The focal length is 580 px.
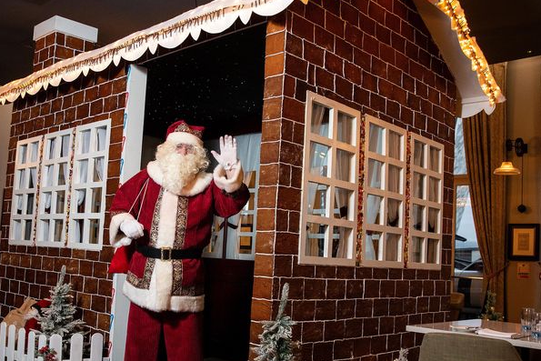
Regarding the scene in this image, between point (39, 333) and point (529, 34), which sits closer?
point (39, 333)

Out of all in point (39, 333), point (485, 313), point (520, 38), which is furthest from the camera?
point (520, 38)

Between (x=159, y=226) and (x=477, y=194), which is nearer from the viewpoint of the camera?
(x=159, y=226)

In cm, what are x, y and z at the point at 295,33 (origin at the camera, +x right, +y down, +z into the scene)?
(14, -82, 332)

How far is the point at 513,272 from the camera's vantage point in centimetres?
825

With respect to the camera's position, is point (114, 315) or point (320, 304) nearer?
point (320, 304)

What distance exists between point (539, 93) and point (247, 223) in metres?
4.60

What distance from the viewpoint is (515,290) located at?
26.8 ft

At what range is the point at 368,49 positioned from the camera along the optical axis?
13.1 ft

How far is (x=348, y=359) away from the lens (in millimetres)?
3629

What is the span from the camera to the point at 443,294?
479 centimetres

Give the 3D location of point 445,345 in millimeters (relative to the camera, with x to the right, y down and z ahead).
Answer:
(873, 829, 2944)

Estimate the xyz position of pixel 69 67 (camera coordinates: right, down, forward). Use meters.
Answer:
(-1.64, -0.92, 4.67)

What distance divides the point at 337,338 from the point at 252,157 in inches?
139

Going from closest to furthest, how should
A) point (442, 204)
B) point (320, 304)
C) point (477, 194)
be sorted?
1. point (320, 304)
2. point (442, 204)
3. point (477, 194)

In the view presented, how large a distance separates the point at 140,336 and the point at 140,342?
0.03m

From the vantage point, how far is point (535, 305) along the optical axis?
26.2 feet

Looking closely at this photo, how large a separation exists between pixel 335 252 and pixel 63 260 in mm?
2403

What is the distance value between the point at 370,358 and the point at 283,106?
1808mm

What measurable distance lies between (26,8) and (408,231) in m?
4.97

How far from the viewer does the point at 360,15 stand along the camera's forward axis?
393 centimetres

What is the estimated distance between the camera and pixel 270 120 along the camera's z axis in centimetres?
322

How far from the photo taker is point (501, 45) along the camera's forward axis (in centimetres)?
719
